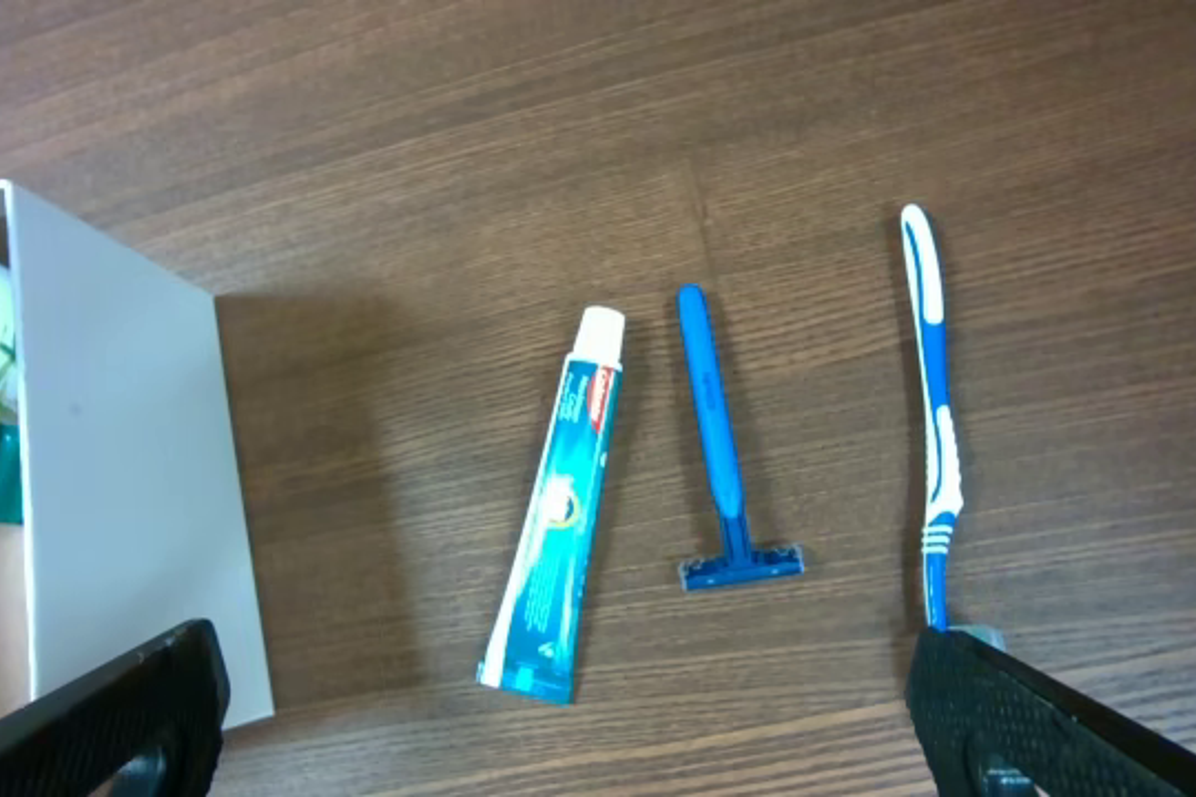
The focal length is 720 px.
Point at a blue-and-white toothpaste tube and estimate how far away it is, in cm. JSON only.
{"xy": [530, 656], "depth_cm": 25.5}
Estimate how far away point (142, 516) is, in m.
0.243
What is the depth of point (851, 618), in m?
0.249
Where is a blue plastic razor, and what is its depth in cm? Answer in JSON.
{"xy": [747, 565], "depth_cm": 24.7}
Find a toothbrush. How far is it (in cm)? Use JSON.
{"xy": [924, 264], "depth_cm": 26.4}
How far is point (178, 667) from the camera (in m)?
0.083
